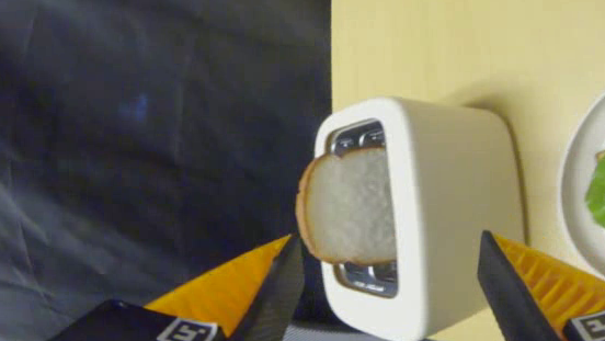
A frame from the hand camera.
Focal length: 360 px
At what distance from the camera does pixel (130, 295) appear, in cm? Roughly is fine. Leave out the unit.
71
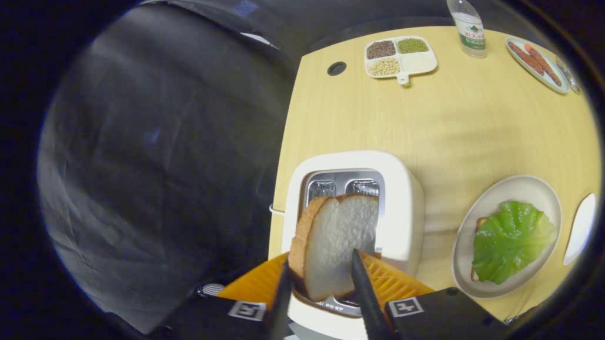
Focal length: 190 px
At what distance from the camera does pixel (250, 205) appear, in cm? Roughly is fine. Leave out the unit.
68
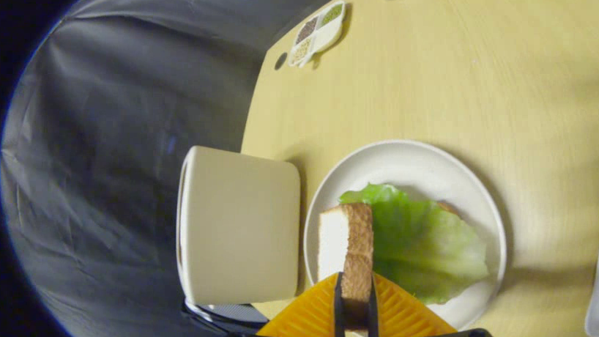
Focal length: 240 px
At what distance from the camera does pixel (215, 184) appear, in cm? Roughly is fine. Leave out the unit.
27
